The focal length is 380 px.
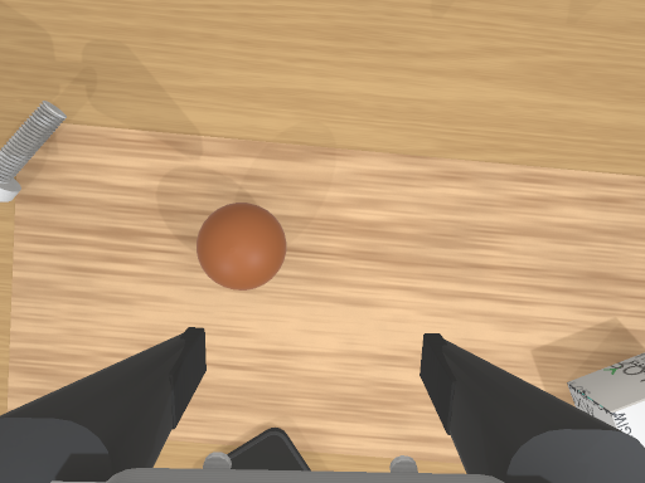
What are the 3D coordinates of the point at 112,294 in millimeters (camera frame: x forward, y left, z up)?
(273, 153, -39)

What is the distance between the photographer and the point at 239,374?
0.911 feet

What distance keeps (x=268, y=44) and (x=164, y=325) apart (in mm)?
215

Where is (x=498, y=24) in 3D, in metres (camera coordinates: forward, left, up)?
(0.265, -0.124, 0.153)

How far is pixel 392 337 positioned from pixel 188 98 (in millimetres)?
226

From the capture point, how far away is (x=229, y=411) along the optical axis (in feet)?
0.916

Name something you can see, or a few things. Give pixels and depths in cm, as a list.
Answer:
- bolt (27,146): 24.7 cm
- ball (241,245): 21.5 cm

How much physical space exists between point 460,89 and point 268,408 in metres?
0.270

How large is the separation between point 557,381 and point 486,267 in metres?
0.102

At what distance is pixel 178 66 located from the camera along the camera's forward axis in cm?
26.4

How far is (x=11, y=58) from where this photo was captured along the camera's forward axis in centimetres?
26.3

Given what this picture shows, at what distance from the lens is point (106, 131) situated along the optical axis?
0.872 ft

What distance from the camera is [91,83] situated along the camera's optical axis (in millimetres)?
265

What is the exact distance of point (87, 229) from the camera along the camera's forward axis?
0.270 meters

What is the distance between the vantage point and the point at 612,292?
0.907 ft
